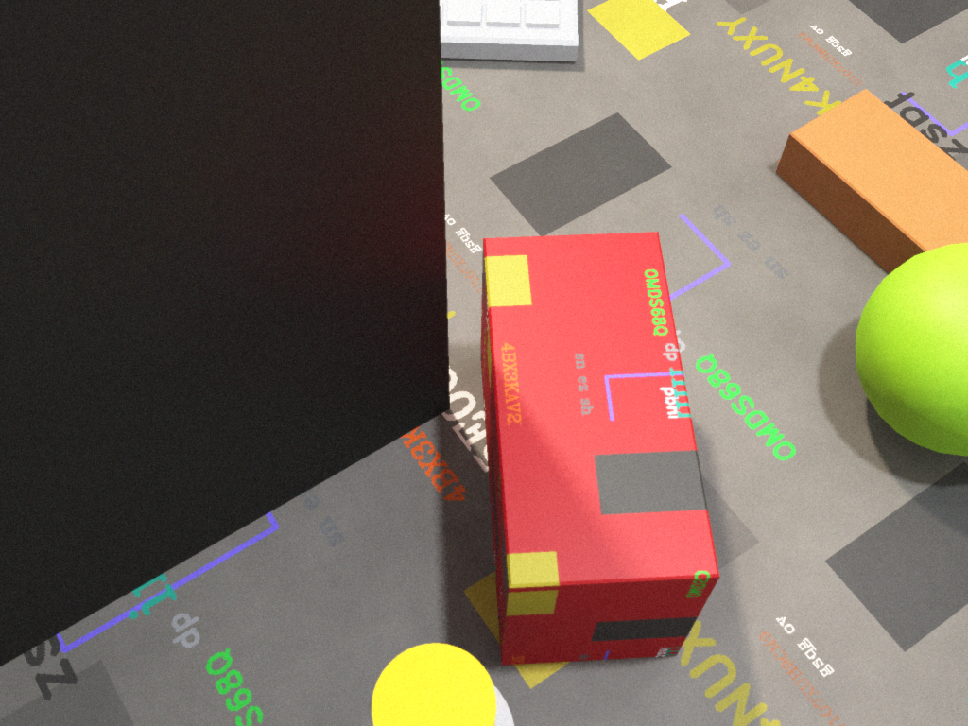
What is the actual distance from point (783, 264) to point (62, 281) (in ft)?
1.04

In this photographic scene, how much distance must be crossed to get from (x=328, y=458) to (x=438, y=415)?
0.05 metres

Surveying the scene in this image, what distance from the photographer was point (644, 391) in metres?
0.36

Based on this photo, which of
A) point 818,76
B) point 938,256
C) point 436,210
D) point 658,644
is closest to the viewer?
point 436,210

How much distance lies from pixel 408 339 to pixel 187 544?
0.11 meters

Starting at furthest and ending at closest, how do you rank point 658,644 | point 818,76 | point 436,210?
point 818,76
point 658,644
point 436,210

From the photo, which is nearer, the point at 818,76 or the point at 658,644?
the point at 658,644

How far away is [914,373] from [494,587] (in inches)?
6.61

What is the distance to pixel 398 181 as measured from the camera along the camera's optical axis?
12.31 inches

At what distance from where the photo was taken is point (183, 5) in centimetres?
22.7

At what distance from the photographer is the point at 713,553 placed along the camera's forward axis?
327 millimetres

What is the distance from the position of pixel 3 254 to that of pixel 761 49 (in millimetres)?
412

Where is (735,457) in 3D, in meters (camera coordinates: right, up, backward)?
(0.099, -0.037, -0.433)

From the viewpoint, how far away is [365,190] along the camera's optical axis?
307mm

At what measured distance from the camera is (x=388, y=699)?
266 millimetres

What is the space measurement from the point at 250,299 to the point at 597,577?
128 millimetres

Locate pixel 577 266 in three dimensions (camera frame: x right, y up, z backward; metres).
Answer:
(0.032, 0.033, -0.382)

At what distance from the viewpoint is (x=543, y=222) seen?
492 mm

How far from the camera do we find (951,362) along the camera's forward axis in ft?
1.26

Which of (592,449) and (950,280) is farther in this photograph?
(950,280)

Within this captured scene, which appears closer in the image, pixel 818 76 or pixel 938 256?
pixel 938 256

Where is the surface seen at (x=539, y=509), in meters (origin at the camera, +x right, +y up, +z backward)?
(0.017, -0.044, -0.334)

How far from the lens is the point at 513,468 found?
0.34m
